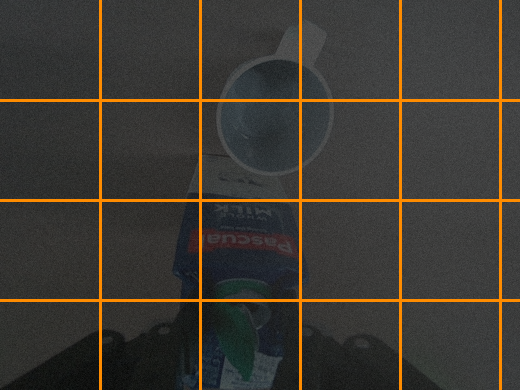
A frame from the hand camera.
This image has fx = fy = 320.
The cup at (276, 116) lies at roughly 305 mm from the camera.
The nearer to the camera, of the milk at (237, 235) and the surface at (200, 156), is the milk at (237, 235).
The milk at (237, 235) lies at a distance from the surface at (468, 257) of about 378 mm.
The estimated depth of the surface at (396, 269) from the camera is 409 mm.
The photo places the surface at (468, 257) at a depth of 412 mm.
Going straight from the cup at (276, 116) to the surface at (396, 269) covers 257 mm.
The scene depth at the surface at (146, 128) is 305 mm.
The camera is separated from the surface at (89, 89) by 286 mm.
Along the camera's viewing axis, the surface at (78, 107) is 291 mm out.
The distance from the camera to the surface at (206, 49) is 281 mm.
